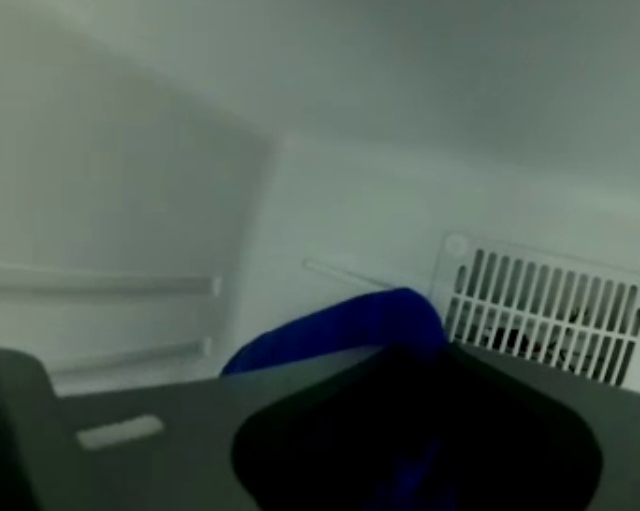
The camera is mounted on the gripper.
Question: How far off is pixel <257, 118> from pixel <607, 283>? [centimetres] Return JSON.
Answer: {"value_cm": 19.2}

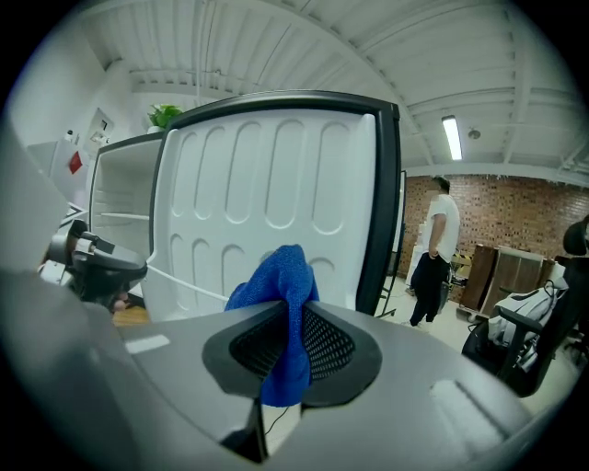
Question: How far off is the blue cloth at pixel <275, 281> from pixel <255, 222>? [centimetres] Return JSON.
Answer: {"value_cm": 10.1}

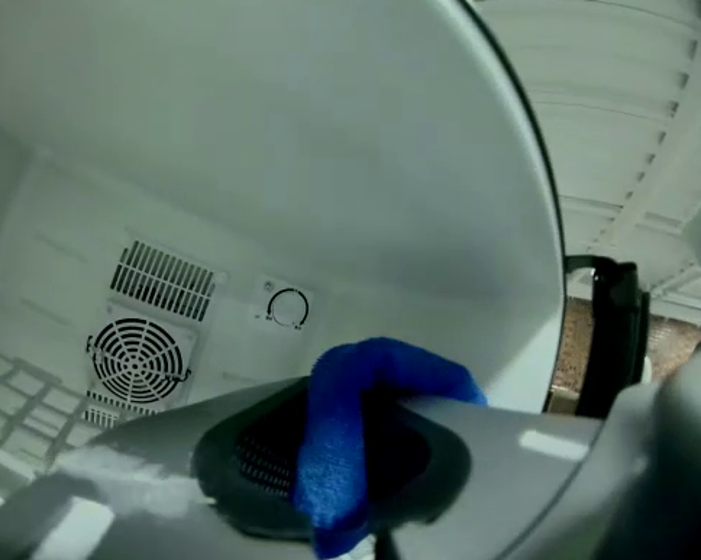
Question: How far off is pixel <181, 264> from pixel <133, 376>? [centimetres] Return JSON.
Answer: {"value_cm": 11.0}

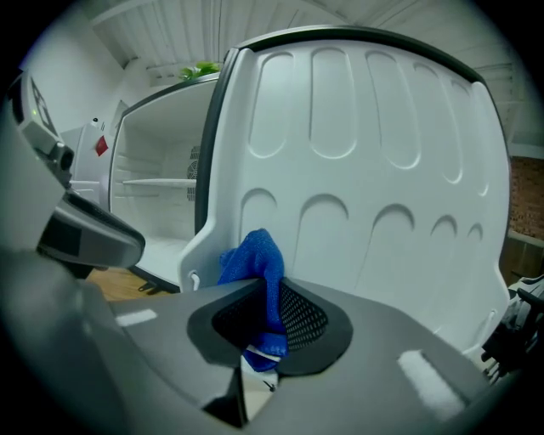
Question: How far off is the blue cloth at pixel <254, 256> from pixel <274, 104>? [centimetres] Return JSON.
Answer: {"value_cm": 14.5}

